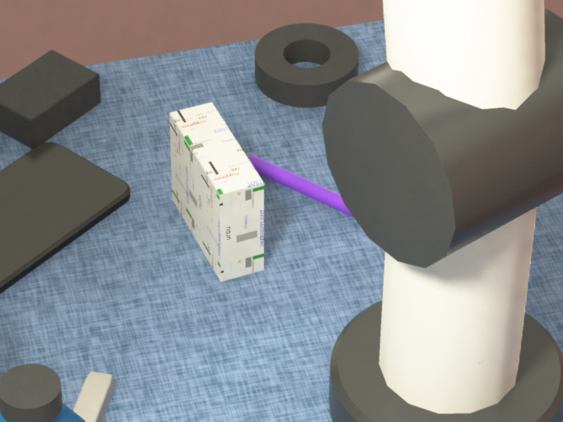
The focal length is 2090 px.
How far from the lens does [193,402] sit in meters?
1.180

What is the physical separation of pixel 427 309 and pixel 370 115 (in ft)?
0.408

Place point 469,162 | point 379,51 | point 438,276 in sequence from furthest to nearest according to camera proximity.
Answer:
point 379,51, point 438,276, point 469,162

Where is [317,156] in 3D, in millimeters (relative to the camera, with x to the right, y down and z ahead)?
(23, -35, 1347)

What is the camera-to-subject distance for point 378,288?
4.112 ft

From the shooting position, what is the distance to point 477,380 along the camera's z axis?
3.649 feet

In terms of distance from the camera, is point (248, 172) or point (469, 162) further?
point (248, 172)

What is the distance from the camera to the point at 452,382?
3.648 feet

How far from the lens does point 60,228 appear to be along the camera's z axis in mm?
1279

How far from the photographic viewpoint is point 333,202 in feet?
4.272

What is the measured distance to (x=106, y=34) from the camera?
255.9cm

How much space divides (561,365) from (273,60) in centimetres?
34.1

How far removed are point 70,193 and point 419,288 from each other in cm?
30.9

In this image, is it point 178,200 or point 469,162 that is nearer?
point 469,162

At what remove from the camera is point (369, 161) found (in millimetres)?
1031

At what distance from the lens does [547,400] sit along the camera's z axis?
113.5cm

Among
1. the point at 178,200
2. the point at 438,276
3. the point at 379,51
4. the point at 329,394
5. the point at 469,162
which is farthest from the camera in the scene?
the point at 379,51

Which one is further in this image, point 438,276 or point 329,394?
point 329,394

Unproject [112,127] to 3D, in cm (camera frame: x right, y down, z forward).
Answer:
(-11.1, -5.5, 136.8)

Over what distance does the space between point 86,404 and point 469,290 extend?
0.768ft

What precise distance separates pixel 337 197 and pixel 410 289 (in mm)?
228

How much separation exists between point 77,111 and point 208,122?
0.466 feet

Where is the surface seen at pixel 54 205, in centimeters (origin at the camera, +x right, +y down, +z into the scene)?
(-14.1, -0.4, 129.6)
